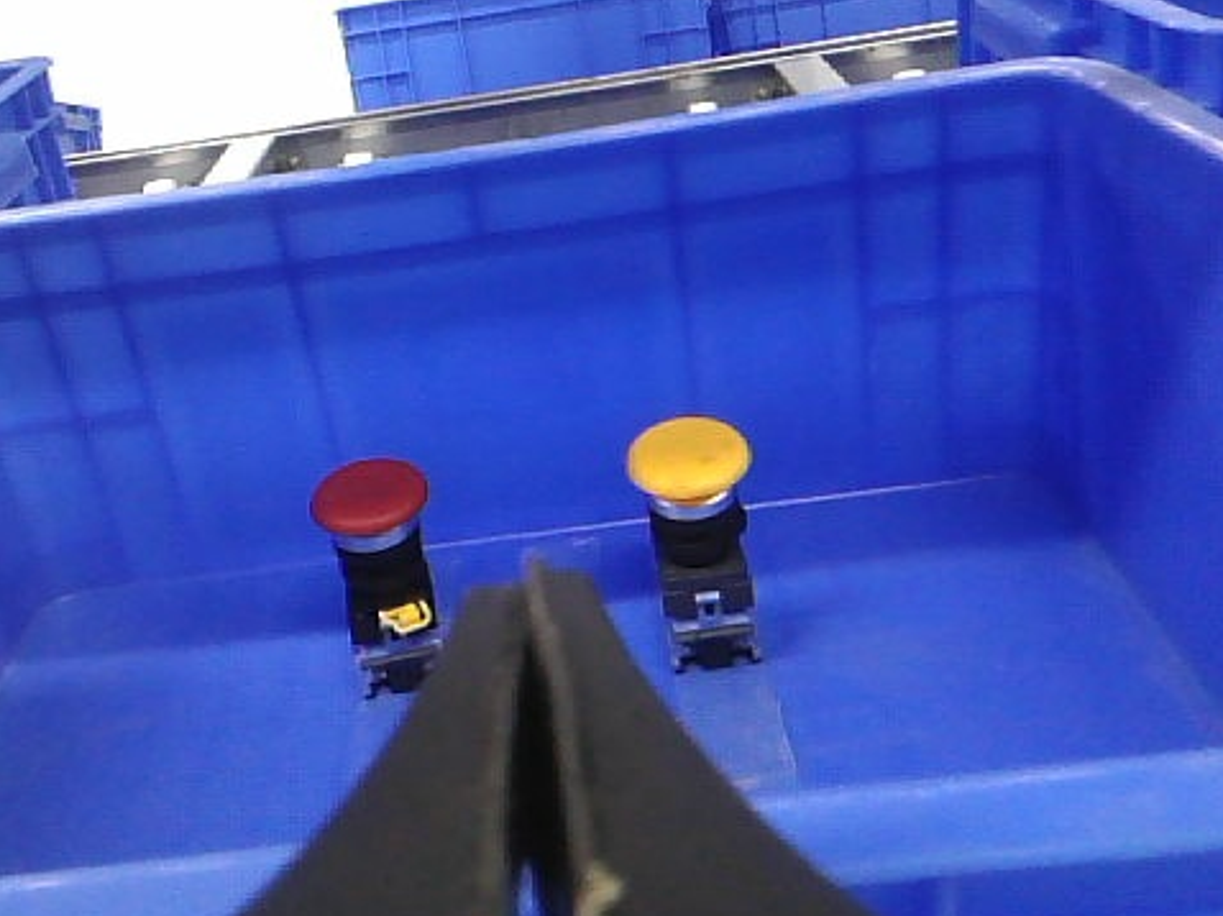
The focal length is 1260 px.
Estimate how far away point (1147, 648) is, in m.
0.399
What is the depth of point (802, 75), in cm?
105.6
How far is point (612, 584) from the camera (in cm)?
47.1
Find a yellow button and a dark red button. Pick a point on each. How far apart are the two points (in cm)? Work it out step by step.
Yellow button: pixel (684, 459), depth ≈ 39.5 cm
Dark red button: pixel (372, 497), depth ≈ 41.2 cm
Gap across the image ≈ 10.1 cm
Depth gap = 41.2 − 39.5 = 1.7 cm
Straight-line distance = √(gap across the image² + depth gap²) = √(10.1² + 1.7²) = 10.2 cm
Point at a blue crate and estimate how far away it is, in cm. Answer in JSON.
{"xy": [19, 633], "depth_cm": 48.8}
